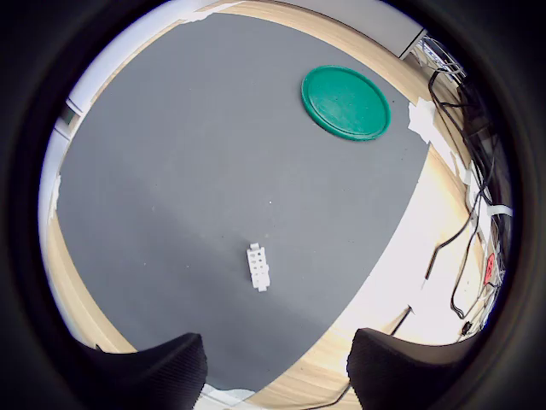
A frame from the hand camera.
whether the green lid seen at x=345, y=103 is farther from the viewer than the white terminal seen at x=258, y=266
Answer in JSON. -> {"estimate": true}
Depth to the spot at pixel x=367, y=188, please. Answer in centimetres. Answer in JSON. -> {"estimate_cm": 18}
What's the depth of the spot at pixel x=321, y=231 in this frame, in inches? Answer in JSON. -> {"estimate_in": 7}
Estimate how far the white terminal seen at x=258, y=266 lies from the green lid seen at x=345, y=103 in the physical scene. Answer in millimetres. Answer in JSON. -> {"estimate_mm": 152}
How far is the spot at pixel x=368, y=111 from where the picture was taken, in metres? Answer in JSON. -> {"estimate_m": 0.18}
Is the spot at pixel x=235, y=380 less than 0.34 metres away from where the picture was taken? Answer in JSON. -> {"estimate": true}
